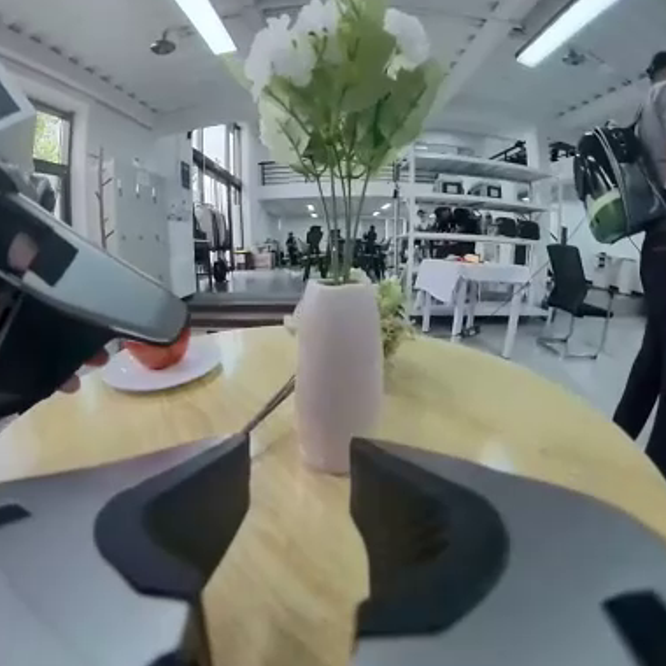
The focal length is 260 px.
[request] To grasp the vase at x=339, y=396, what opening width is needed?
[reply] About 5 cm, judging by the image.
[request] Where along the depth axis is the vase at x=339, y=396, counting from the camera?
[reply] 14 cm or so.
